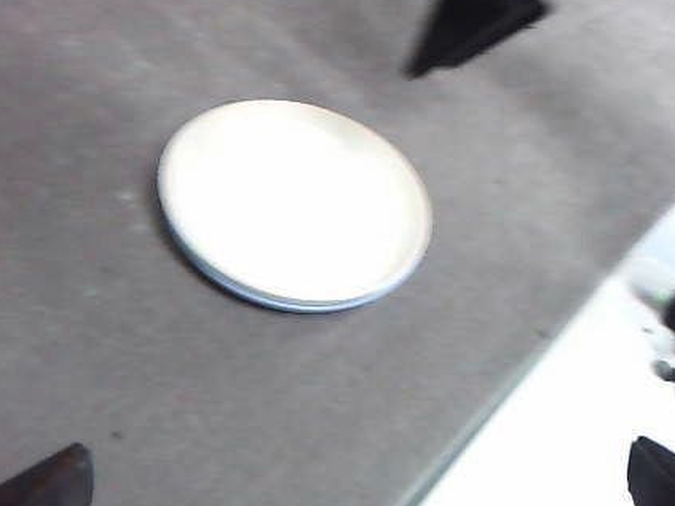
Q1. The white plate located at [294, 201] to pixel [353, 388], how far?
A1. Close to 16.1cm.

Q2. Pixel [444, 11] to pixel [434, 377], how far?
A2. Close to 27.7cm.

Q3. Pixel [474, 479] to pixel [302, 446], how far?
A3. Close to 11.8cm.

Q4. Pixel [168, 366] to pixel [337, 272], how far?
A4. Close to 14.1cm.

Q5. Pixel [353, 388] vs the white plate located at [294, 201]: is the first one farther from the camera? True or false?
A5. False

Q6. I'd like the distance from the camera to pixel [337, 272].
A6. It's 53.8cm away.

